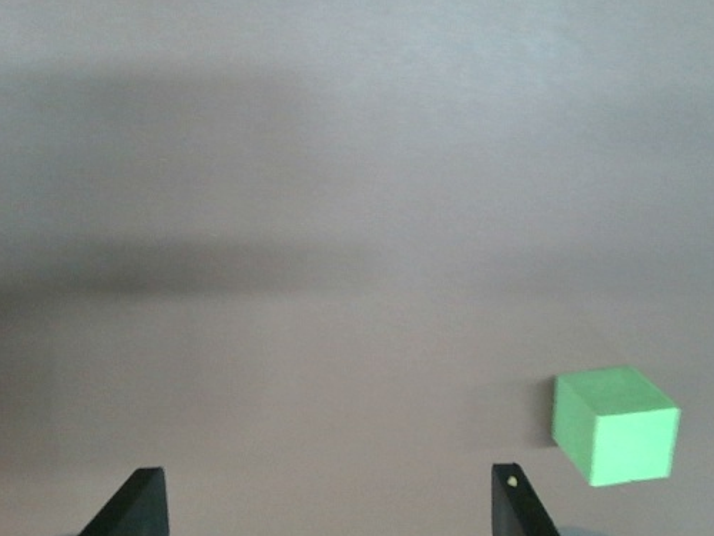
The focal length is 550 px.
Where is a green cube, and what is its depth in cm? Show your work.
Location: (614, 423)
Edge pixels: (551, 433), (679, 419)
Size in pixels = sqrt((679 - 551)^2 + (433 - 419)^2) = 129 px
Physical size: about 9.4 cm
Depth = focal length * physical size / size in pixels = 550 * 9.4 / 129 = 40.1 cm
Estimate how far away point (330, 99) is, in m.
0.338
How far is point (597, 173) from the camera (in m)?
0.375
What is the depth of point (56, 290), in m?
0.358
